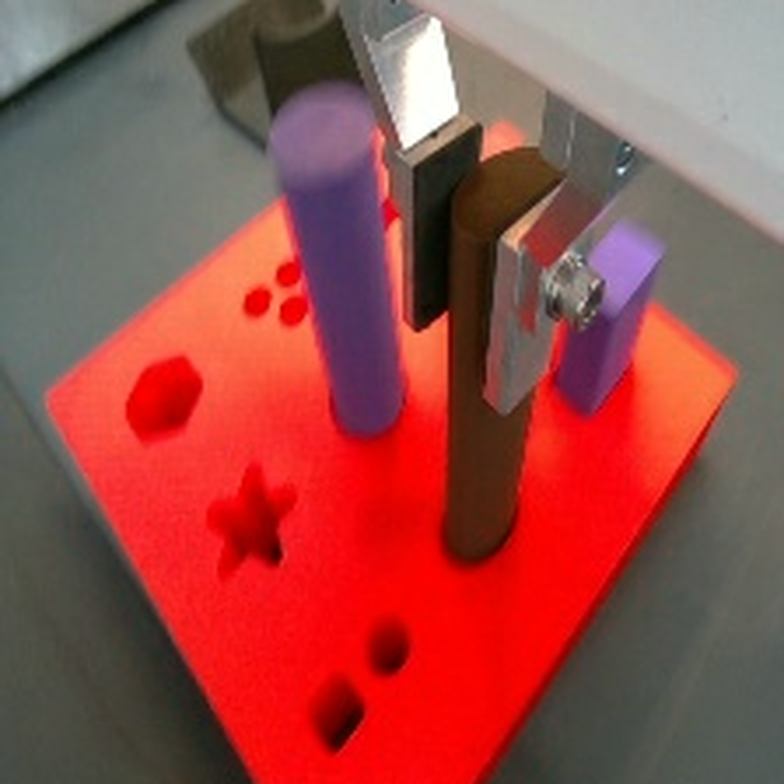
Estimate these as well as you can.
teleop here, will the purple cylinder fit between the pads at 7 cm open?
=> Yes
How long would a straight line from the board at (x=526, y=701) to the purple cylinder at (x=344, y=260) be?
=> 12.9 cm
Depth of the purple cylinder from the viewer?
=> 17.5 cm
